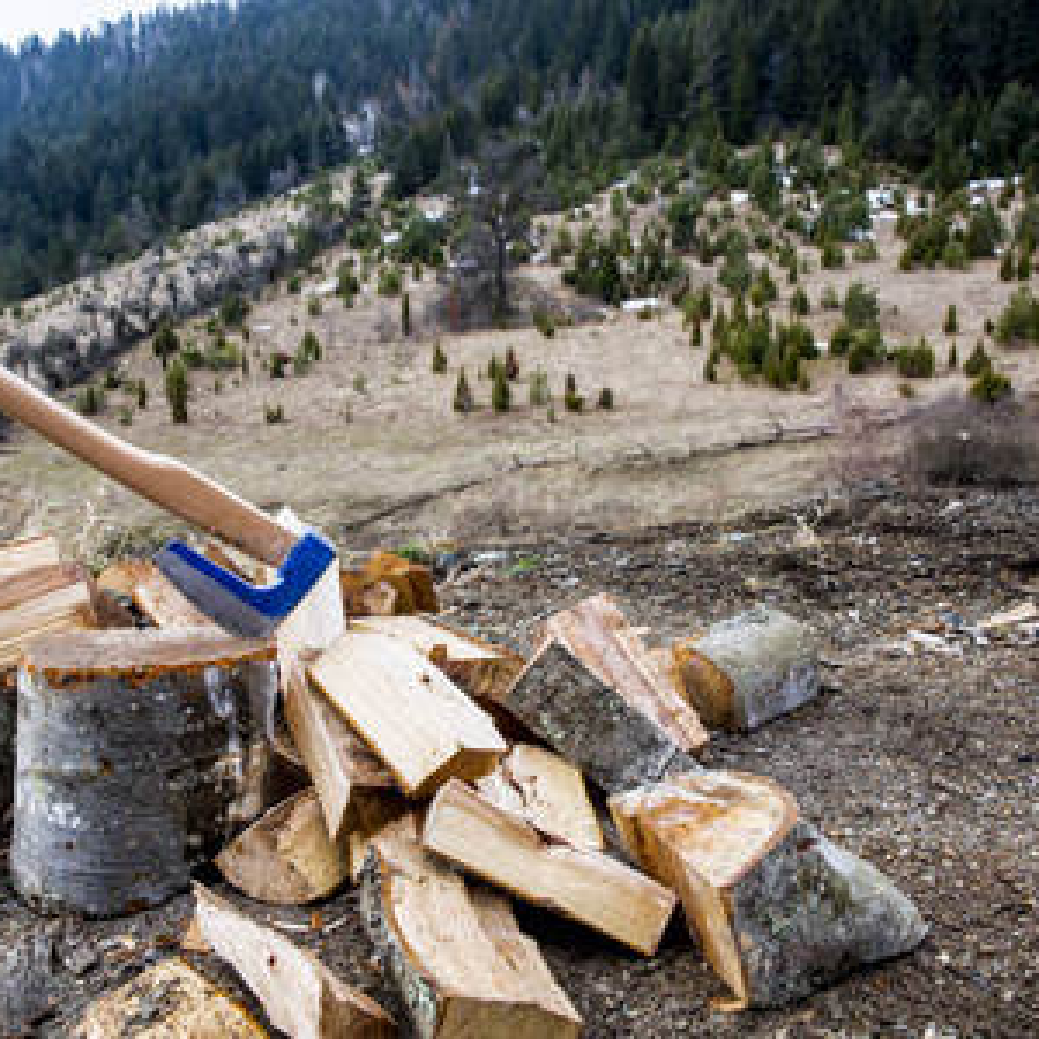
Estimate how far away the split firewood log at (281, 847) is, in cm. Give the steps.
Edges: (219, 873), (320, 809)
Physical size ≈ 27.4 cm
Size in the image = √((320 - 219)² + (873 - 809)²) = 120 px
Focal length ≈ 890 px
Depth = focal length · physical size / size in the image = 890 · 27.4 / 120 = 203.2 cm
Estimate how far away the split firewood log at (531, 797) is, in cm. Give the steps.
Edges: (478, 779), (604, 849)
Physical size ≈ 36.2 cm
Size in the image = √((604 - 478)² + (849 - 779)²) = 144 px
Depth = focal length · physical size / size in the image = 890 · 36.2 / 144 = 223.7 cm
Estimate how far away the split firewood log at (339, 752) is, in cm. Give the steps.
Edges: (304, 658), (370, 831)
Physical size ≈ 42.1 cm
Size in the image = √((370 - 304)² + (831 - 658)²) = 185 px
Depth = focal length · physical size / size in the image = 890 · 42.1 / 185 = 202.5 cm
